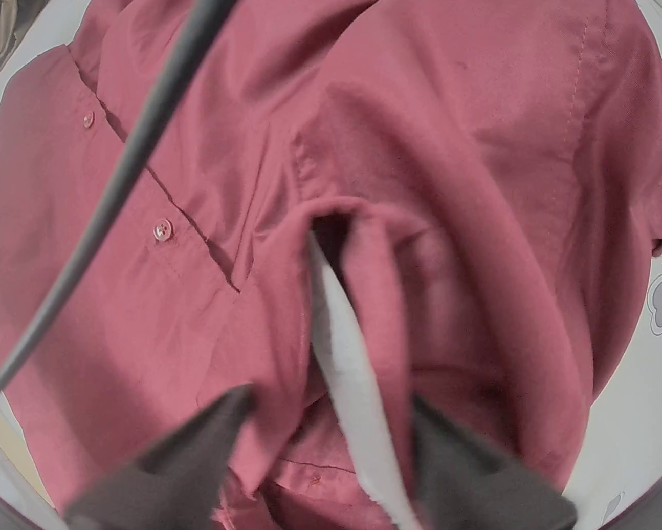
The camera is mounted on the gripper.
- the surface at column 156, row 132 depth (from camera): 0.118m
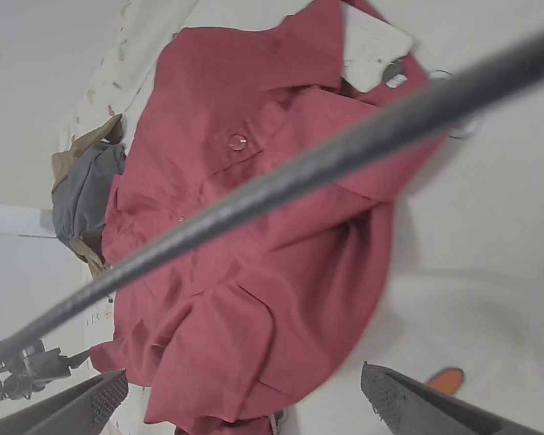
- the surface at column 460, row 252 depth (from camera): 0.120m
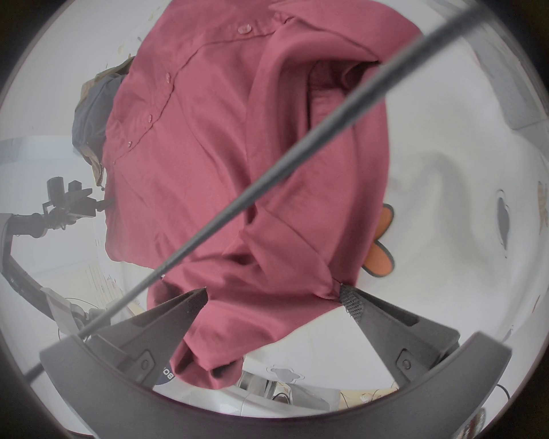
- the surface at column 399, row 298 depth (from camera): 0.074m
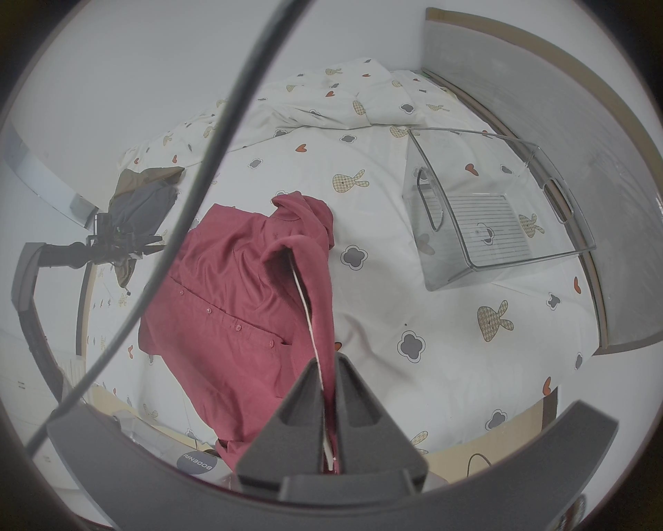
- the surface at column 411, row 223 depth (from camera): 0.310m
